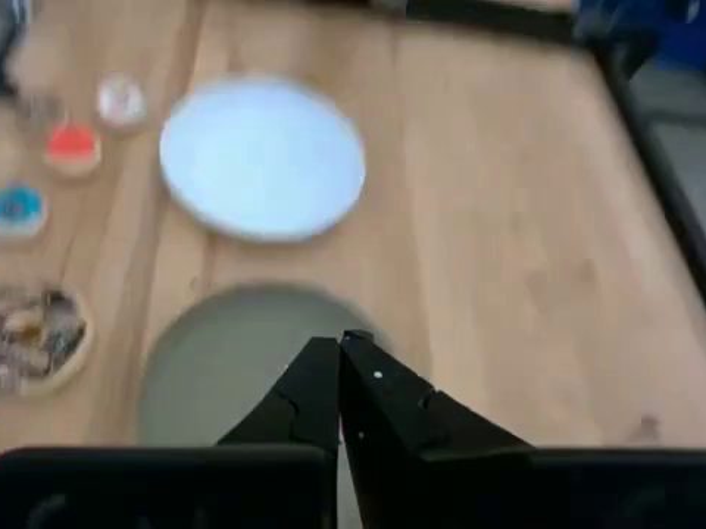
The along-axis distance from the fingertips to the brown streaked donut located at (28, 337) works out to 18.5 cm.
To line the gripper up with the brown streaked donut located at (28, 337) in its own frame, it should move 18.7 cm to the left and 10.0 cm down.
